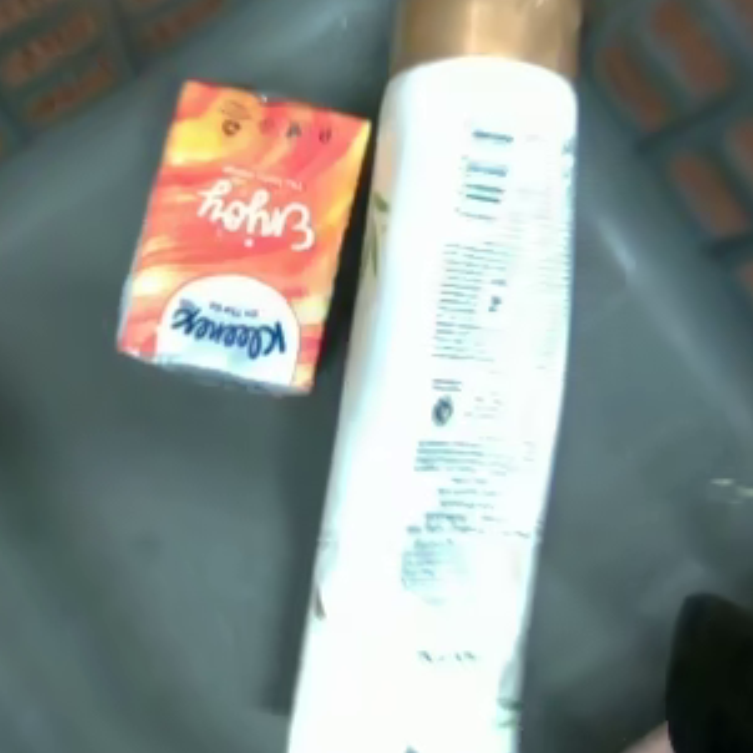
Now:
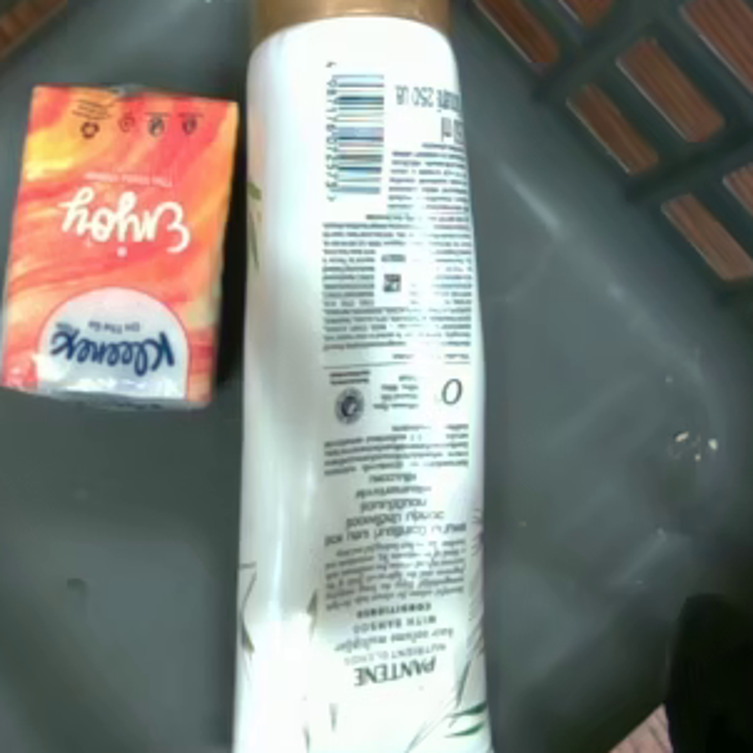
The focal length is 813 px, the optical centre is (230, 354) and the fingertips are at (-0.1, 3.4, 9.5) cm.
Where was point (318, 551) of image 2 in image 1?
[399, 538]
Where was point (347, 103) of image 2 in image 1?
[480, 137]
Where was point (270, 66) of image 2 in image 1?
[409, 93]
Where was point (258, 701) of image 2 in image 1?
[324, 668]
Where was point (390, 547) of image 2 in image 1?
[460, 544]
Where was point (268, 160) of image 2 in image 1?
[398, 179]
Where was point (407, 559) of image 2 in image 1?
[474, 557]
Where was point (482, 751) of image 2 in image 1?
[511, 743]
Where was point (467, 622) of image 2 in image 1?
[519, 620]
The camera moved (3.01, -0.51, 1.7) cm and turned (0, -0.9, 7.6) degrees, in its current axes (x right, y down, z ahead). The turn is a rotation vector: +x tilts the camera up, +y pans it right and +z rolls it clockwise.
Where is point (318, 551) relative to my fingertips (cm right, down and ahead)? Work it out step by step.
Same point in image 1: (399, 538)
Lens distortion: small
Corrected for the turn = (399, 538) rotated by (0, 0.9, -7.6) degrees = (435, 514)
Shift in x = 435 - 318 = 117 px
Pixels from centre = 435 - 230 = 205 px
Depth = (focal length · move right - pixels from centre · move ahead) / shift = (813 · 3.01 - 205 · 1.7) / 117 = (2447.13 - 348.5) / 117 = 2098.63 / 117 = 17.9 cm
Right of the camera = (x - centre x) · depth / focal length = (318 - 230) · 17.9 / 813 = 1.9 cm
Down from the camera = (y - centre y) · depth / focal length = (551 - 354) · 17.9 / 813 = 4.3 cm
From the fingertips = (right, down, depth) - fingertips = (1.9, 4.3, 17.9) - (-0.1, 3.4, 9.5) = (2.0, 0.9, 8.4) cm
Would the fingertips close on that exact spot? no
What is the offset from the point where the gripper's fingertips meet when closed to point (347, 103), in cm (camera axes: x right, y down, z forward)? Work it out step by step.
Same point in image 1: (480, 137)
Lens distortion: small
Corrected for the turn = (480, 137) rotated by (0, 0.9, -7.6) degrees = (463, 104)
Shift in x = 463 - 347 = 116 px
Pixels from centre = 463 - 230 = 233 px
Depth = (focal length · move right - pixels from centre · move ahead) / shift = (813 · 3.01 - 233 · 1.7) / 116 = (2447.13 - 396.1) / 116 = 2051.03 / 116 = 17.7 cm
Right of the camera = (x - centre x) · depth / focal length = (347 - 230) · 17.7 / 813 = 2.5 cm
Down from the camera = (y - centre y) · depth / focal length = (103 - 354) · 17.7 / 813 = -5.5 cm
From the fingertips = (right, down, depth) - fingertips = (2.5, -5.5, 17.7) - (-0.1, 3.4, 9.5) = (2.6, -8.9, 8.2) cm
Would the fingertips close on that exact spot? no
